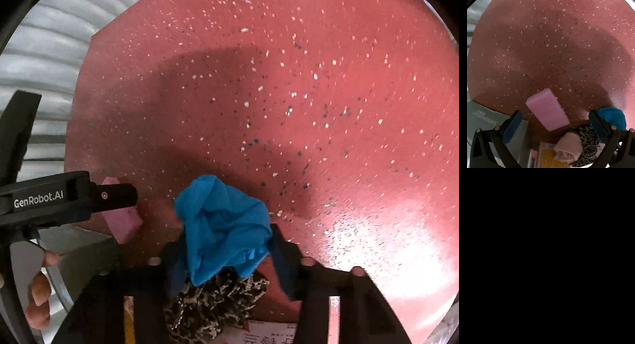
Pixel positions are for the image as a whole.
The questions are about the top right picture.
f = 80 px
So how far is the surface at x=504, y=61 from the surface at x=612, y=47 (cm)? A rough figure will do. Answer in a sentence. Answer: A straight line from the surface at x=504, y=61 to the surface at x=612, y=47 would be 21cm long.
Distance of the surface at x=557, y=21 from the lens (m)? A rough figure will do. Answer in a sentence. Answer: From the lens, the surface at x=557, y=21 is about 0.10m away.
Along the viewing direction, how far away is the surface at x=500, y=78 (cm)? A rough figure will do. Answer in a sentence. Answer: From the viewpoint of this photo, the surface at x=500, y=78 is 13cm away.
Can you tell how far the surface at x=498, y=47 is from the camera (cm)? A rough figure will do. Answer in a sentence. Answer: From the viewpoint of this photo, the surface at x=498, y=47 is 12cm away.
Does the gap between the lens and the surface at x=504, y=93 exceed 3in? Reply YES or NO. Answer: YES
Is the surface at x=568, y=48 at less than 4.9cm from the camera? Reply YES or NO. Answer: NO
